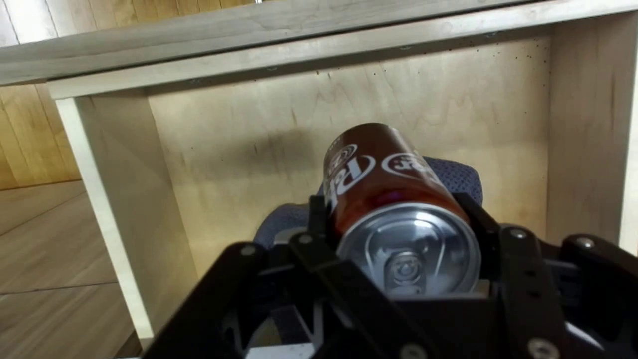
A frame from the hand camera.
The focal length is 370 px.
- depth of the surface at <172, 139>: 337 millimeters.
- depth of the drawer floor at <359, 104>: 316 millimeters.
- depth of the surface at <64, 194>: 897 millimeters.
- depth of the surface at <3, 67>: 213 millimeters.
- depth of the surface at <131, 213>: 293 millimeters.
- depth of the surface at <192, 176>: 347 millimeters.
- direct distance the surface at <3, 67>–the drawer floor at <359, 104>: 241 millimeters.
